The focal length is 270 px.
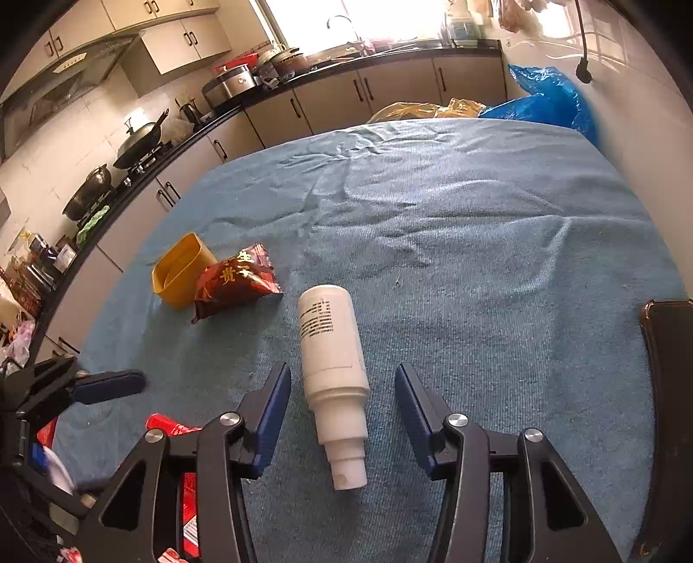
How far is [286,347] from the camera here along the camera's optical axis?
0.515 ft

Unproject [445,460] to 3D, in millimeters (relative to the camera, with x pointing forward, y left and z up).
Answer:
(63, -31, -47)

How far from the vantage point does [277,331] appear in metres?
0.167

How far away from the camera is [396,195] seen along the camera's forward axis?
21.3 centimetres

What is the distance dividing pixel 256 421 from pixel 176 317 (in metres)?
0.183

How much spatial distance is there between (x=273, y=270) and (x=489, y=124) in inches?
13.32

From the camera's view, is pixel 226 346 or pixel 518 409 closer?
pixel 518 409

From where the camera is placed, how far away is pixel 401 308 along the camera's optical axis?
5.85 inches

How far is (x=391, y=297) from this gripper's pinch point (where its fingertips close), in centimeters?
5.4

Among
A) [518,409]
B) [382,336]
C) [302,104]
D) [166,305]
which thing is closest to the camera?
[518,409]

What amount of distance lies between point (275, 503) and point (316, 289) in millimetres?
115

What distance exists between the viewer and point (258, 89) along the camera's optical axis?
1.224 m

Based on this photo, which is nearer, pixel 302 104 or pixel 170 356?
pixel 170 356

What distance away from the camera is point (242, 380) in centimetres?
15.2

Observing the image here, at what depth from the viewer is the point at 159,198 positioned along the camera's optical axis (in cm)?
88.1

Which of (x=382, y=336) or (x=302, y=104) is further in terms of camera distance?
(x=302, y=104)

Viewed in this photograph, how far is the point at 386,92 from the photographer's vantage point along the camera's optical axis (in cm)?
99.3

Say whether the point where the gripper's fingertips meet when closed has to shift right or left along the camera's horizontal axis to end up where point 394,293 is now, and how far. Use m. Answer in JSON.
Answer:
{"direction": "right", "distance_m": 0.031}

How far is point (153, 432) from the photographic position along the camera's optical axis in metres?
0.066

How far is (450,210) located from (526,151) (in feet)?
0.500

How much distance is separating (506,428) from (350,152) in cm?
32.2

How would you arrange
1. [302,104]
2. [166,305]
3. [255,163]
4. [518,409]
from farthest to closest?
[302,104]
[255,163]
[166,305]
[518,409]

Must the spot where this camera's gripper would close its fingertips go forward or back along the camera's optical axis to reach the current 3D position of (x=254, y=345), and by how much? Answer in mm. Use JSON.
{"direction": "forward", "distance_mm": 36}

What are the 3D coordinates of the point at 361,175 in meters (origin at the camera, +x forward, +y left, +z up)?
(0.252, -0.020, 0.127)

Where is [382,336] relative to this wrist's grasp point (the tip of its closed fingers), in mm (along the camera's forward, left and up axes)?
(13, -21, 16)

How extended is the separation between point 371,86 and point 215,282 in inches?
52.38

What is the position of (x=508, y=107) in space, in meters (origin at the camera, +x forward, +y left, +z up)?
(0.358, -0.344, 0.396)
